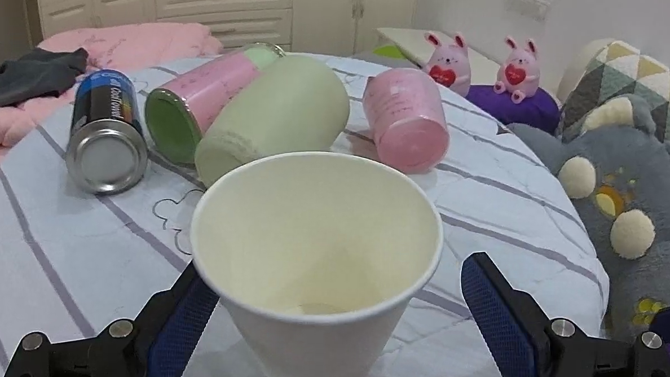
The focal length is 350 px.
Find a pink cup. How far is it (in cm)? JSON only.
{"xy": [401, 100], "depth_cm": 25.0}
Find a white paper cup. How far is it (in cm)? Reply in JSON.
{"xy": [313, 248], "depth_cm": 13.7}
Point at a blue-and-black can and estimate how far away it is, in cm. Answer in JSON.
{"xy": [107, 146], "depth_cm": 20.0}
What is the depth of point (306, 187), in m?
0.127
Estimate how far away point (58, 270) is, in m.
0.153
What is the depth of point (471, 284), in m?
0.106
